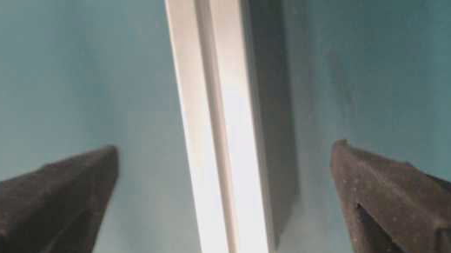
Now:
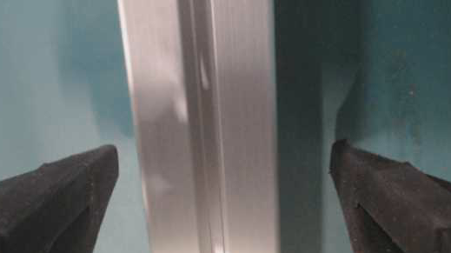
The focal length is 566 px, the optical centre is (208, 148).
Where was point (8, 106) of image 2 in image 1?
[98, 95]
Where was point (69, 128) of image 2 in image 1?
[134, 107]
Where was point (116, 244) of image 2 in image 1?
[164, 183]
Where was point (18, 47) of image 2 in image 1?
[104, 59]
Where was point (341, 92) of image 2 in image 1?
[295, 76]
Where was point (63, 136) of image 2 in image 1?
[130, 113]
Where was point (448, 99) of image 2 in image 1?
[359, 76]
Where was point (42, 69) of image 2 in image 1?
[118, 71]
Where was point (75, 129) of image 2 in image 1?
[137, 108]
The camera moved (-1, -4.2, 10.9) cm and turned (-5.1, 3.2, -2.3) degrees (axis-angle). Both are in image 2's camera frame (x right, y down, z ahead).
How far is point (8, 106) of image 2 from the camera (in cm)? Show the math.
In image 1: (98, 95)
Lens distortion: small
With the camera's turn undone = (98, 95) rotated by (5.1, -3.2, 2.3) degrees = (66, 37)
Disparity in y = 37 - 106 = -69 px
Pixels from centre = 37 - 148 = -111 px
Depth = (focal length · move down - pixels from centre · move ahead) / disparity = (566 · (-4.2) - (-111) · 10.9) / (-69) = (-2377.2 - (-1209.9)) / (-69) = -1167.3 / (-69) = 16.9 cm
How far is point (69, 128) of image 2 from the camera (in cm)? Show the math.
In image 1: (134, 107)
Lens distortion: small
With the camera's turn undone = (134, 107) rotated by (5.1, -3.2, 2.3) degrees = (103, 52)
Disparity in y = 52 - 128 = -76 px
Pixels from centre = 52 - 148 = -96 px
Depth = (focal length · move down - pixels from centre · move ahead) / disparity = (566 · (-4.2) - (-96) · 10.9) / (-76) = (-2377.2 - (-1046.4)) / (-76) = -1330.8 / (-76) = 17.5 cm
